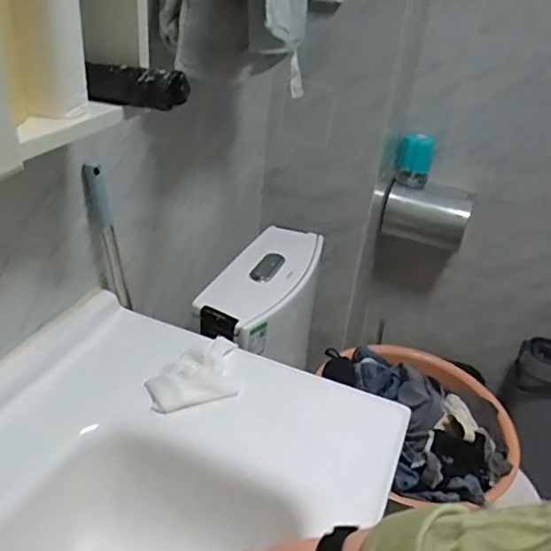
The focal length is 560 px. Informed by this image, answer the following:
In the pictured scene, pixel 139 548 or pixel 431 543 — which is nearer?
pixel 431 543

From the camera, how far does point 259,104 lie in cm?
119.3

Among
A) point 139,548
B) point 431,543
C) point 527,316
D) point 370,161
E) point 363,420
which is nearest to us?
point 431,543

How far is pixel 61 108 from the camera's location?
0.53 m

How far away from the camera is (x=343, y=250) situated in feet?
4.43

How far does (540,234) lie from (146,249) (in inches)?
39.69

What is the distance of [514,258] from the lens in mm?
1479

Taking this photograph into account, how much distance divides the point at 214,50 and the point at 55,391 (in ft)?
1.63

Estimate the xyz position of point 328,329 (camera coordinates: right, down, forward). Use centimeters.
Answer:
(14.0, 14.5, 148.4)

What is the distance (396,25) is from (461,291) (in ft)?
2.58

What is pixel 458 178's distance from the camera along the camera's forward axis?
60.27 inches

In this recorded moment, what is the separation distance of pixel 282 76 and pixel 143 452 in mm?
833

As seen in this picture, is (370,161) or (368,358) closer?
(368,358)

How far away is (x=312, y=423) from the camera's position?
27.65 inches

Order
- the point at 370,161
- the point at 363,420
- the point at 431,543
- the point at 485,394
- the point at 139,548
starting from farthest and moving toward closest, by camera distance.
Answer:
the point at 370,161 → the point at 485,394 → the point at 363,420 → the point at 139,548 → the point at 431,543

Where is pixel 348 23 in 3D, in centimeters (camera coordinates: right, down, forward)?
(15.1, -52.0, 115.3)

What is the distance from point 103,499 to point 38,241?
0.32 meters

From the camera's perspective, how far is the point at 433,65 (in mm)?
1338

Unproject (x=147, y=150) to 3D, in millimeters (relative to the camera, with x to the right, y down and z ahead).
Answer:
(-197, -193, 861)

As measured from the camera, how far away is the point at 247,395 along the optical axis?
713mm

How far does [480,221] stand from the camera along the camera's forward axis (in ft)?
4.78

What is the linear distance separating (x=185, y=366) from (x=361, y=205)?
85.1 centimetres

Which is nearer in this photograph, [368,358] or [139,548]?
[139,548]
